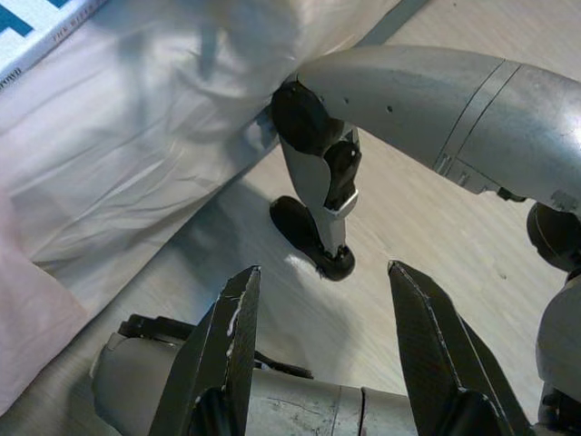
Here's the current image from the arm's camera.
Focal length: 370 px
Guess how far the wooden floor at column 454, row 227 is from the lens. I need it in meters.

0.751m.

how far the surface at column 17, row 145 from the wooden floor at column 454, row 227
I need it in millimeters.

734mm.

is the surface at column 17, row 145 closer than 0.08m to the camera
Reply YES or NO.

NO.

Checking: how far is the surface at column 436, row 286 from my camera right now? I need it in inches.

3.7in.

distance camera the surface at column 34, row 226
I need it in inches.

8.3in.

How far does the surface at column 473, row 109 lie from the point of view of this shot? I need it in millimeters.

254mm.

